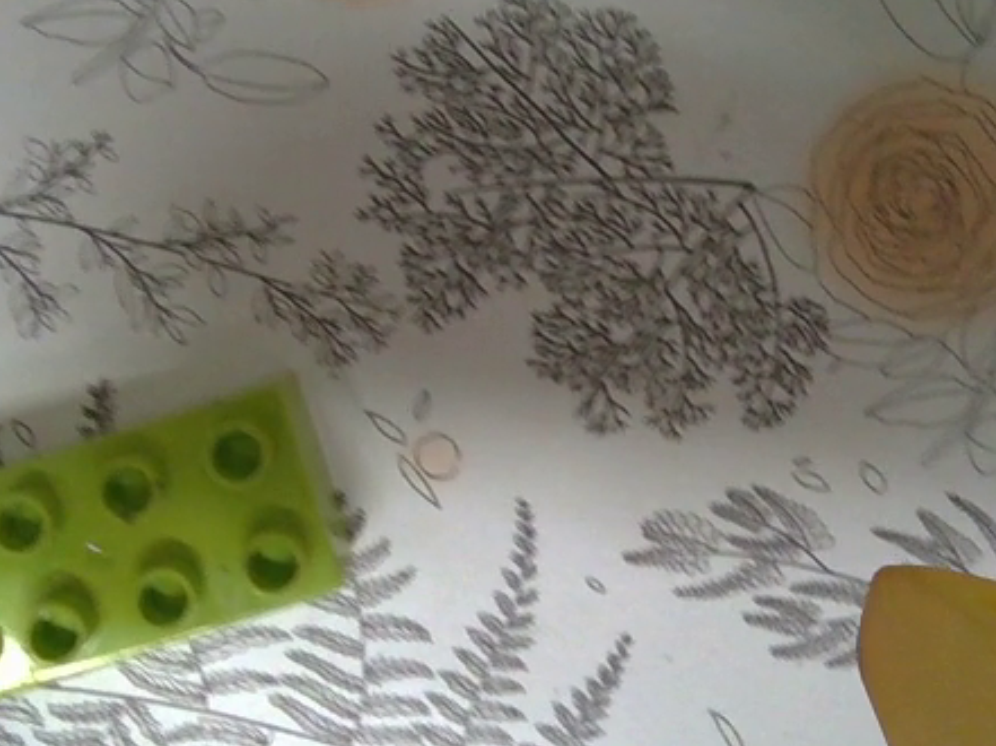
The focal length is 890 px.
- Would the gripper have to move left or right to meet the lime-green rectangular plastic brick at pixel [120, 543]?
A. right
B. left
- B.
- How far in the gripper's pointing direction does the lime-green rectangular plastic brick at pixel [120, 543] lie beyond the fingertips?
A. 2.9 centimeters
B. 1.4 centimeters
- A.
